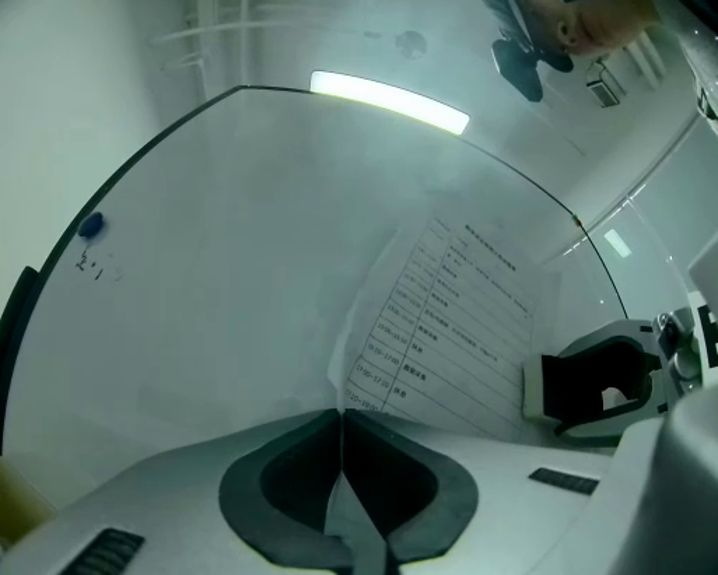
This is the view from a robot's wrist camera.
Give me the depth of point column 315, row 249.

16.1 cm from the camera.

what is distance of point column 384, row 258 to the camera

Looks like 17.6 cm.

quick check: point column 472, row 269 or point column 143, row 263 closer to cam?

That's point column 143, row 263.

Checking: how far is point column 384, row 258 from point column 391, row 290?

3.1 cm

